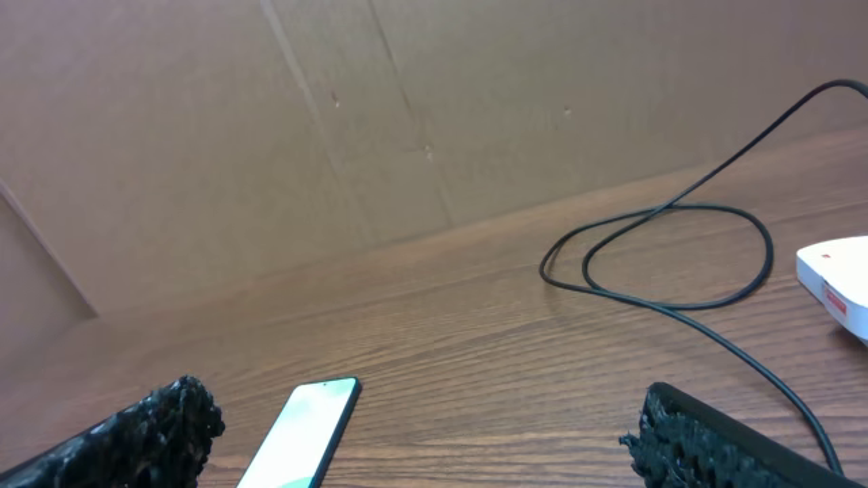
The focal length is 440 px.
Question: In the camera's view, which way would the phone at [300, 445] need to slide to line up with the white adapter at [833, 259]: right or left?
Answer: right

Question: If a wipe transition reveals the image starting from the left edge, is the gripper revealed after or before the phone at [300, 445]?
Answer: after

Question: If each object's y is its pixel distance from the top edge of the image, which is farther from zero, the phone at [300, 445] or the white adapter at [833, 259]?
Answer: the phone

